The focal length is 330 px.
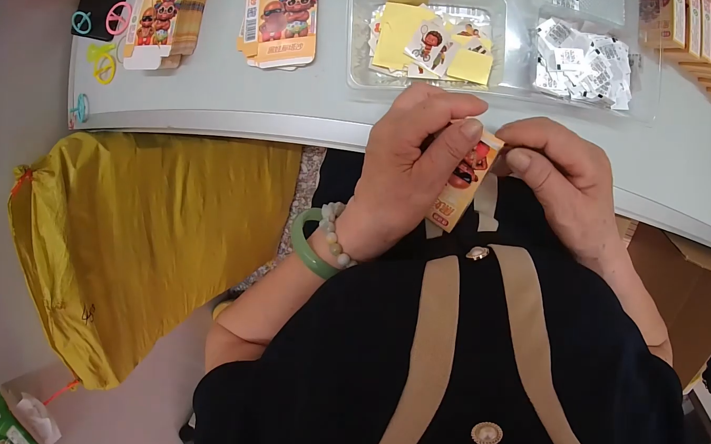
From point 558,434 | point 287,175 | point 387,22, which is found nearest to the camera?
point 558,434

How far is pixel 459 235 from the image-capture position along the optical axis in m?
0.27

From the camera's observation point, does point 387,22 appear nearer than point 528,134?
No

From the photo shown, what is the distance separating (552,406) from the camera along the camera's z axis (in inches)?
5.50

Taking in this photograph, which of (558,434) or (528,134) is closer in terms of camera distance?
(558,434)

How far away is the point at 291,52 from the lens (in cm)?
29.9

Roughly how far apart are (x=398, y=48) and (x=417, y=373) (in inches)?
10.80

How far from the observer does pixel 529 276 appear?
0.19 metres

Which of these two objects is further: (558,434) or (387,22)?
(387,22)

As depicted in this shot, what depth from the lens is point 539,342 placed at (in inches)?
6.42

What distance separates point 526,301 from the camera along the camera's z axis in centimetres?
18.1

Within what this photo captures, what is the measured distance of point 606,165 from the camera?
0.552 ft

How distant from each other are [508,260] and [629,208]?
280 millimetres

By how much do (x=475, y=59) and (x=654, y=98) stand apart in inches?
7.61

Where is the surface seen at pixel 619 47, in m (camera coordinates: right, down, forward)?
(0.267, -0.197, 0.219)

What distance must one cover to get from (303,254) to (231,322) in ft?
0.41

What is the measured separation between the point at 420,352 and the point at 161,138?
590 mm

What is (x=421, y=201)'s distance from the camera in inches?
8.43

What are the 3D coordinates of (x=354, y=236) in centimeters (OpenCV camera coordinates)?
(-0.1, 1.1, 23.8)

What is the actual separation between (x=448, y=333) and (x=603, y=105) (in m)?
0.29

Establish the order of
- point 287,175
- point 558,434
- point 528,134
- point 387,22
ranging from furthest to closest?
point 287,175
point 387,22
point 528,134
point 558,434

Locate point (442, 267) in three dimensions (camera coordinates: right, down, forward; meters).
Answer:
(0.058, 0.031, 0.209)

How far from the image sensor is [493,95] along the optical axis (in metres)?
0.28
